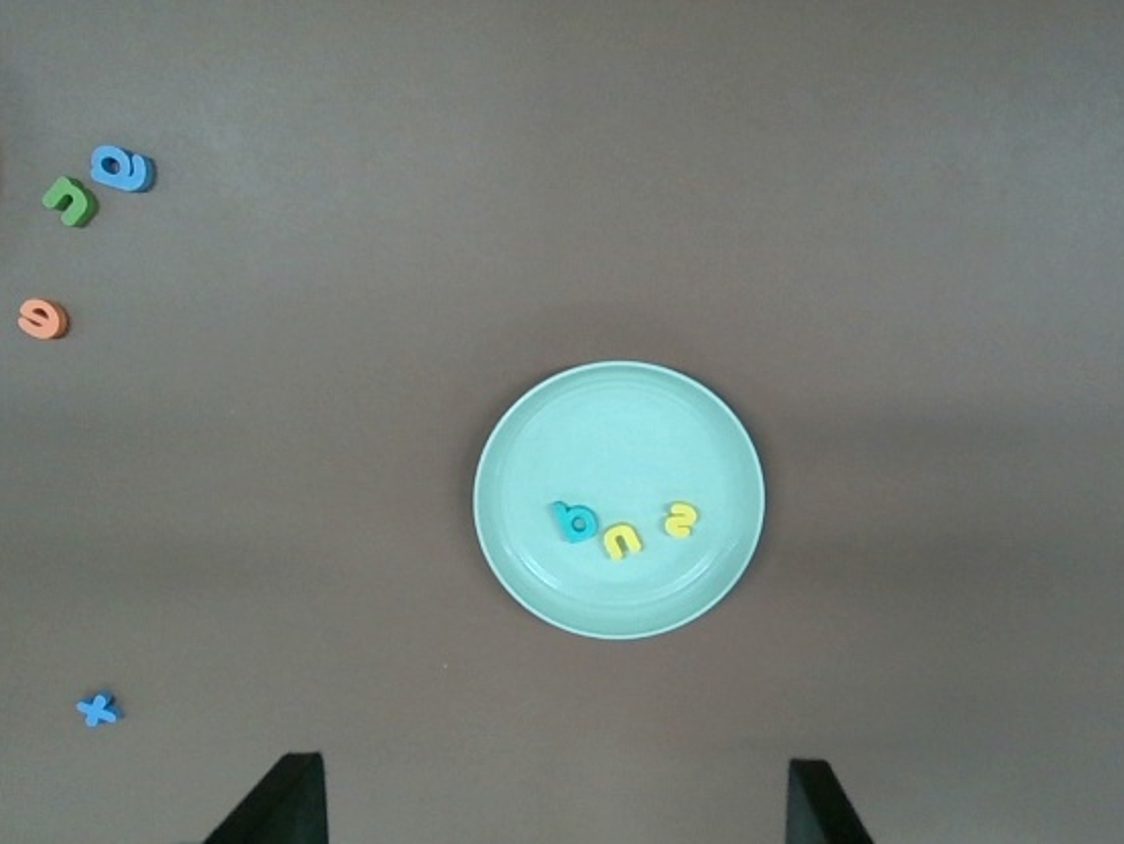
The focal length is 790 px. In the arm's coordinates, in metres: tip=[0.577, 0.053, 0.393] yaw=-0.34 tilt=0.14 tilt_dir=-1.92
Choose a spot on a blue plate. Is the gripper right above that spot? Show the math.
Blue plate: pixel (617, 477)
Spot straight below the gripper: (594, 431)
Offset right in the image ~ 0.016 m
Offset up in the image ~ -0.034 m
Image right, in the arm's axes = (cos(yaw), sin(yaw)) = (cos(-0.34), sin(-0.34)) = (0.943, -0.333)
Image up, in the arm's axes = (-sin(yaw), cos(yaw)) = (0.333, 0.943)
Move = offset right * image right + offset up * image up = 0.016 * (0.943, -0.333) + (-0.034) * (0.333, 0.943) = (0.004, -0.037) m
Target = tip + move = (0.577, 0.053) + (0.004, -0.037) = (0.581, 0.016) m
Distance to move = sqrt(0.004**2 + (-0.037)**2) = 0.037 m
Lined up (within 0.02 m)? 0.037 >= 0.02, so no
